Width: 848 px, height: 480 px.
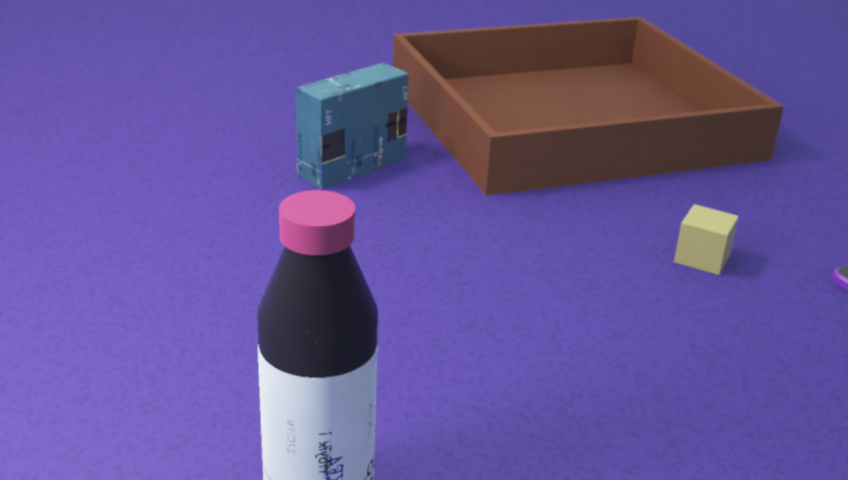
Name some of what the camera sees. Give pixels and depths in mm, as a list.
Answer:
- box (351,124): 779 mm
- tray (580,91): 972 mm

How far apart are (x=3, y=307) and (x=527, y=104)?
49.0 cm

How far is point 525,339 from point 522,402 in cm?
6.0

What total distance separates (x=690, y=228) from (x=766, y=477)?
8.25 inches

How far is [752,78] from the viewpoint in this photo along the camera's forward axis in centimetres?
103.1

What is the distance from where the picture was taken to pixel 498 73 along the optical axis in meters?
0.999

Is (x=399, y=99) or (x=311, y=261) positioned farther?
(x=399, y=99)

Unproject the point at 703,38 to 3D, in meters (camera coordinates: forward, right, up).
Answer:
(1.131, 0.301, 0.217)

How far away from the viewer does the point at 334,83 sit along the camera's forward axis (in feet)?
2.542

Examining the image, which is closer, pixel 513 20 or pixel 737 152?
pixel 737 152

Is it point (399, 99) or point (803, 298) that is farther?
point (399, 99)

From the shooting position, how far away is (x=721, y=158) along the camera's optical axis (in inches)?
33.34

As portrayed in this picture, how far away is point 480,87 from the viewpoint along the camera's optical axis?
969 mm

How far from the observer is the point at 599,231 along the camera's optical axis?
2.453ft

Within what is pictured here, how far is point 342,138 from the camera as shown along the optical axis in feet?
2.552

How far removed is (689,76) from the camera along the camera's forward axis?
95.1 centimetres

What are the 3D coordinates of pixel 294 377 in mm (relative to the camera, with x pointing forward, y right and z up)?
(430, -53, -56)

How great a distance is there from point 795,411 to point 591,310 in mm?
137
